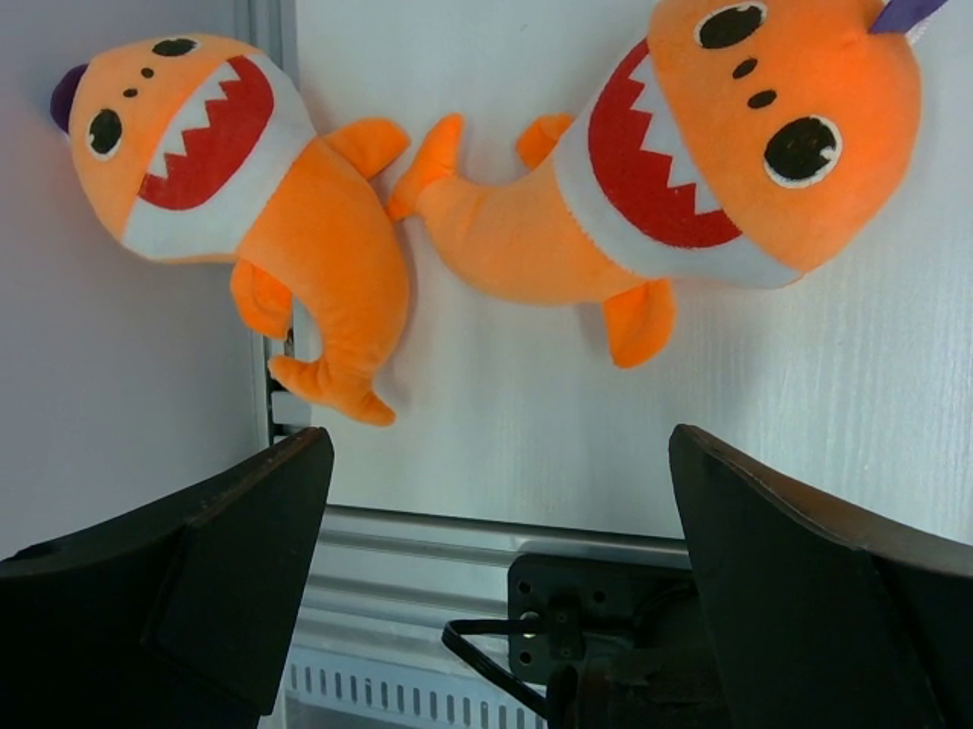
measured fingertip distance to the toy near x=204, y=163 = 21.1 centimetres.
